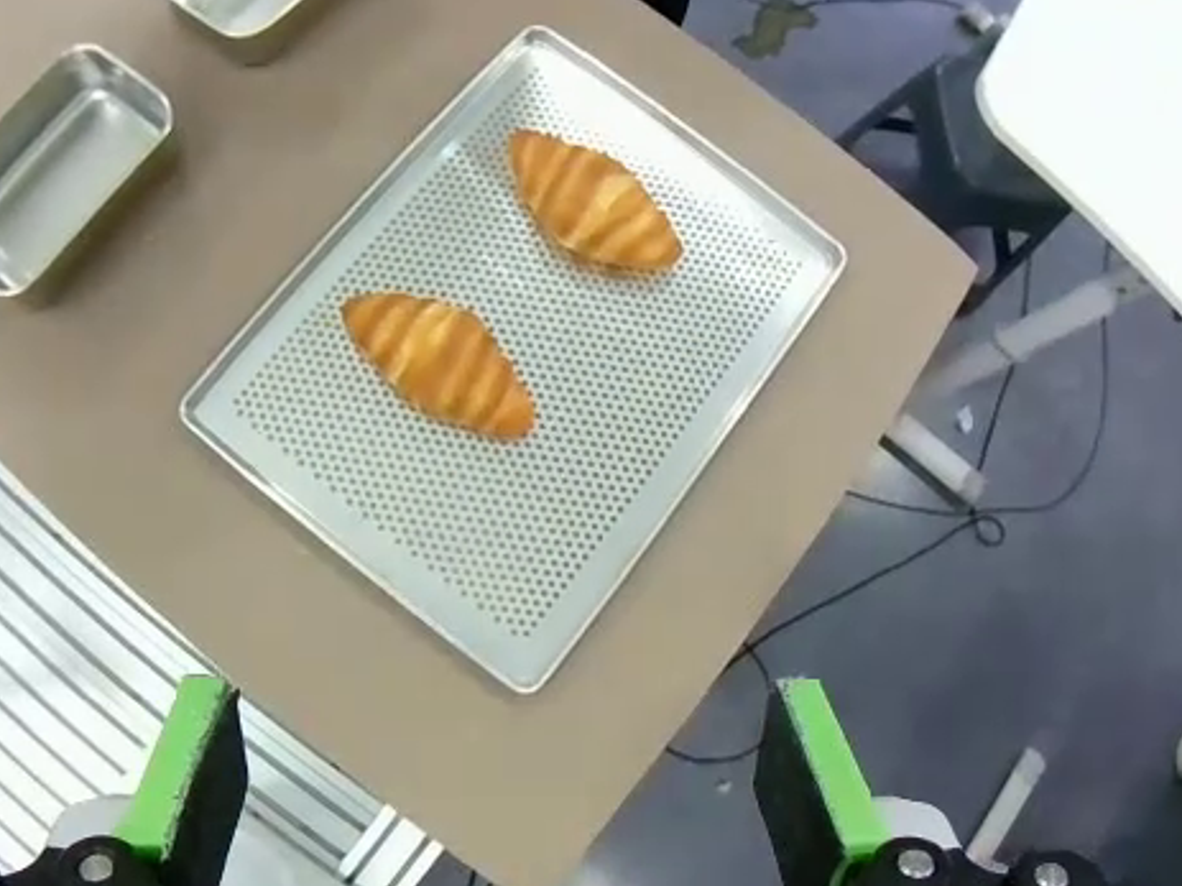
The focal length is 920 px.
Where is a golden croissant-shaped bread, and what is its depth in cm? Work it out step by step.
Location: (432, 348)
Edge pixels: (383, 292), (511, 439)
Size in pixels = sqrt((511 - 383)^2 + (439 - 292)^2) = 195 px
Physical size: about 12.9 cm
Depth = focal length * physical size / size in pixels = 920 * 12.9 / 195 = 60.9 cm
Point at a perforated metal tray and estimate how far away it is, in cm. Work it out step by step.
Location: (506, 542)
Edge pixels: (346, 214), (693, 479)
Size in pixels = sqrt((693 - 346)^2 + (479 - 214)^2) = 437 px
Physical size: about 31.0 cm
Depth = focal length * physical size / size in pixels = 920 * 31.0 / 437 = 65.3 cm
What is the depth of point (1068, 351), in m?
1.656
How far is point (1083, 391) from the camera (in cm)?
164.3
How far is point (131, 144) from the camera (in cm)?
64.6
